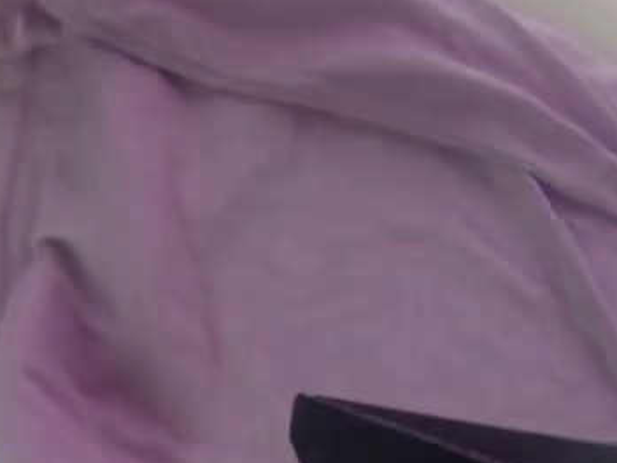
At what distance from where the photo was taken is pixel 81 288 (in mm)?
173

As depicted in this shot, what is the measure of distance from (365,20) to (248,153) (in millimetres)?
73

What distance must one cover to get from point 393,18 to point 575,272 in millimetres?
150

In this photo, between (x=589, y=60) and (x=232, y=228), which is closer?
(x=232, y=228)

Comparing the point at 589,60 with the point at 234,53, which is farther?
the point at 589,60

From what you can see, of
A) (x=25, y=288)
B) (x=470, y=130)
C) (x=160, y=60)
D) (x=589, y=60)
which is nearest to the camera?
(x=25, y=288)

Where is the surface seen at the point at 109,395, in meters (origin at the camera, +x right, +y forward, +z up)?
(-0.058, 0.171, -0.050)

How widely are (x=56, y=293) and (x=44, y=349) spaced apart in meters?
0.02

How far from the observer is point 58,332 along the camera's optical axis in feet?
0.54

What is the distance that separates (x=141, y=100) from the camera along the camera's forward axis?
193 mm

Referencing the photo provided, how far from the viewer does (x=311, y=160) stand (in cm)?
23.0

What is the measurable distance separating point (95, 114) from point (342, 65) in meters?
0.09

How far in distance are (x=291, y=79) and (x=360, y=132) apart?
0.04 metres

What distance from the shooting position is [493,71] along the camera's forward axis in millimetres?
270

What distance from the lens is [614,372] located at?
0.979 feet

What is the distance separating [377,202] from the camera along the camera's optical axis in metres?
0.24

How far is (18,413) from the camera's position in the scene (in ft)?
0.49

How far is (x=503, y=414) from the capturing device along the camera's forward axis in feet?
0.83

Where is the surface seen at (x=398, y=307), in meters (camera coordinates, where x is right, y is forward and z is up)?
(0.036, 0.236, -0.029)

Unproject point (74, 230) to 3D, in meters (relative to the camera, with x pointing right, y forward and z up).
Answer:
(-0.073, 0.179, 0.000)

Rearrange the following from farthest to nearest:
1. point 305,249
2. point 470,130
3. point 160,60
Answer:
point 470,130
point 305,249
point 160,60

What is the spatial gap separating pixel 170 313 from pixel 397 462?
122mm

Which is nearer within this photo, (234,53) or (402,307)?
(234,53)
